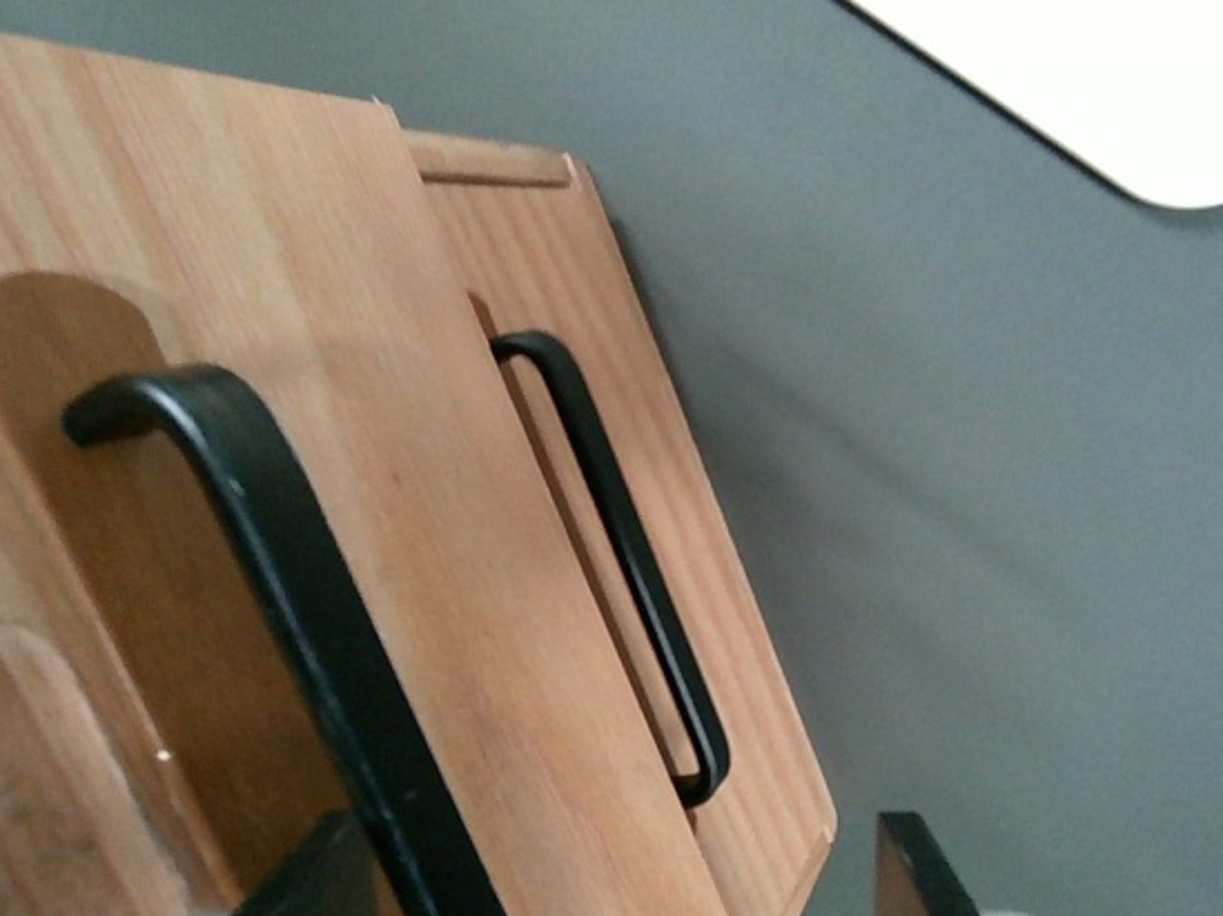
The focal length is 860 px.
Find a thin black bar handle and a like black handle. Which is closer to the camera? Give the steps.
Thin black bar handle: pixel (312, 620), depth ~ 12.8 cm
Like black handle: pixel (624, 556), depth ~ 26.0 cm
Compare the depths: 12.8 < 26.0
Answer: thin black bar handle
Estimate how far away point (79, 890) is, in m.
0.124
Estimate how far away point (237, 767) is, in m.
0.142
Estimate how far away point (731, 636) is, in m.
0.376
